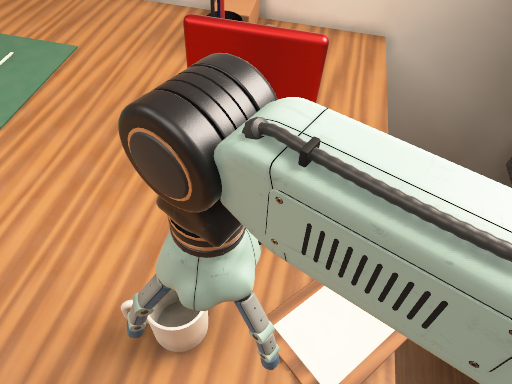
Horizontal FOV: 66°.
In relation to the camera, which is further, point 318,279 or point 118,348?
point 118,348

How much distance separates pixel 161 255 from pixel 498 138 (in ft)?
4.777

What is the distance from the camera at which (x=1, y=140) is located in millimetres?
836

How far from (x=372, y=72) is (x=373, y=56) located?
84 mm

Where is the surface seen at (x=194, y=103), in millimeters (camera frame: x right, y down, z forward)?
(-32, -45, 202)

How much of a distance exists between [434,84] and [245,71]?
1.262 m

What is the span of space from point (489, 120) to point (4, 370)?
4.907 ft

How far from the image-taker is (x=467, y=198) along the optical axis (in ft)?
0.539

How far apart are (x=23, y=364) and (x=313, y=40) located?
696 millimetres

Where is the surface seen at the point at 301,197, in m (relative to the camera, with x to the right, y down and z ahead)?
(0.020, 0.002, 0.174)

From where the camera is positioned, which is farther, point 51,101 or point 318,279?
point 51,101

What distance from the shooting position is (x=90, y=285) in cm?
63.9

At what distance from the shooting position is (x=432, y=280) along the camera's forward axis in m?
0.154

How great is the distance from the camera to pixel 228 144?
19.0 cm

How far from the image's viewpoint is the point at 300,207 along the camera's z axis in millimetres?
177

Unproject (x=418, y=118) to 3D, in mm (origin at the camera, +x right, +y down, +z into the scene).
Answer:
(581, -263, 1409)

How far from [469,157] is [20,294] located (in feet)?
4.909

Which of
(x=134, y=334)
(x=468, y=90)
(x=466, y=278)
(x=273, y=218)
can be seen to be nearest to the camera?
(x=466, y=278)

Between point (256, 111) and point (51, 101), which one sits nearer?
point (256, 111)

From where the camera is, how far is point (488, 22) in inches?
44.29

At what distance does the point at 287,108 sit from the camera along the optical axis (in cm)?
20.3

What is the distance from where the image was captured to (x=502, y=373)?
0.164 m

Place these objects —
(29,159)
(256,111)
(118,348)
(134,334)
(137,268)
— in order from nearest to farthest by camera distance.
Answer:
1. (256,111)
2. (134,334)
3. (118,348)
4. (137,268)
5. (29,159)
